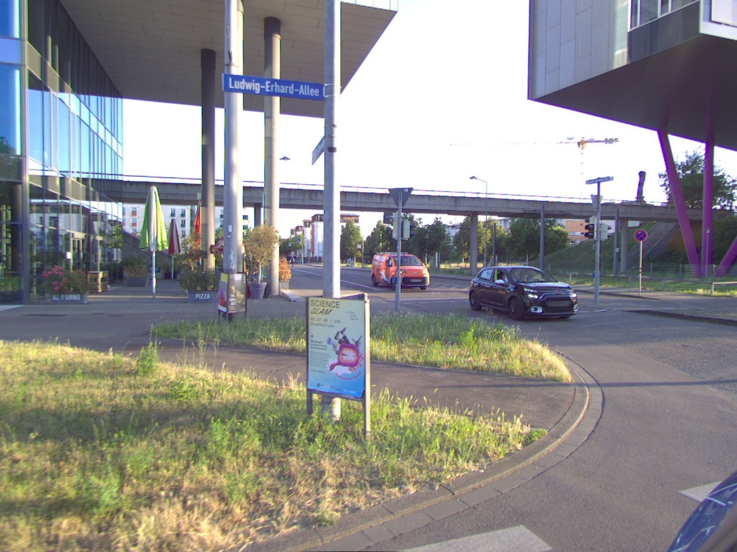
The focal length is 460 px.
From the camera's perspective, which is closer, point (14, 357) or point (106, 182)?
point (14, 357)

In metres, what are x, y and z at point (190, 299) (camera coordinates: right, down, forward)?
(-6.12, 0.78, 15.52)

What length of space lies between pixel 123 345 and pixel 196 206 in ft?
56.3

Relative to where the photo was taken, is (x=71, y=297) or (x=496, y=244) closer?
(x=71, y=297)

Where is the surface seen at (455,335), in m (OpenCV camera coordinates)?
(1.78, 1.17, 9.50)

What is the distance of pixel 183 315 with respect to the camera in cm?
1195

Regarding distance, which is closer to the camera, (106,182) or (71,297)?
(71,297)

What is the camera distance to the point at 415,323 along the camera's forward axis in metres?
10.9

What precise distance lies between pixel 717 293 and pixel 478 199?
2195 cm

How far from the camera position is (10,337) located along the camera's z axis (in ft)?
27.5

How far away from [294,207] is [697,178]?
2092 inches

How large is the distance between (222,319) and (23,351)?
4376 millimetres

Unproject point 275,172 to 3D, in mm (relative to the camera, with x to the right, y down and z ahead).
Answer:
(-3669, -3927, 17927)

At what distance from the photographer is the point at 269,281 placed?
58.8 feet

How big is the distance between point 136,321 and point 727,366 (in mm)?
11530

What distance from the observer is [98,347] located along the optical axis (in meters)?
7.77

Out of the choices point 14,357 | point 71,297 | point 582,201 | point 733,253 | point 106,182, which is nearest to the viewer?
point 14,357

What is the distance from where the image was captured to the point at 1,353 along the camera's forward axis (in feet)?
21.2

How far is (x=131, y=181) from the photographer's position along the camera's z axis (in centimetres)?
3391

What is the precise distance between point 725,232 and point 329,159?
186 ft

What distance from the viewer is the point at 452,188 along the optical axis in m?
42.1

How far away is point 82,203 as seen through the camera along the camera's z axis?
1922 cm

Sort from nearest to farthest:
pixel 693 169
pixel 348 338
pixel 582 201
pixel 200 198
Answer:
pixel 348 338 → pixel 200 198 → pixel 582 201 → pixel 693 169
